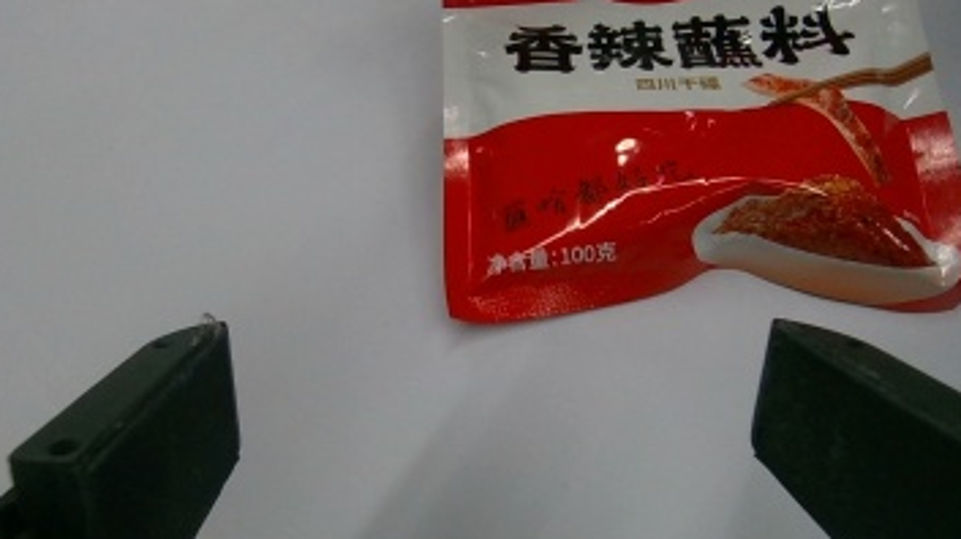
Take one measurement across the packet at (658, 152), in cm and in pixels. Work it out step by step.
Physical size ≈ 15.2 cm
Edge pixels: (446, 155), (958, 149)
Size in pixels = √((958 − 446)² + (155 − 149)²) = 512 px
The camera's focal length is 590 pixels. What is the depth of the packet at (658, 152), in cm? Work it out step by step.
Distance = focal length × physical size ÷ size in pixels = 590 × 15.2 ÷ 512 = 17.5 cm
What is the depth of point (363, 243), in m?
0.20
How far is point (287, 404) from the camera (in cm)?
16.7
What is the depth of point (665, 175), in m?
0.18
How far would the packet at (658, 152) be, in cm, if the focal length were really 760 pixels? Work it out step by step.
Distance = focal length × physical size ÷ size in pixels = 760 × 15.2 ÷ 512 = 22.6 cm
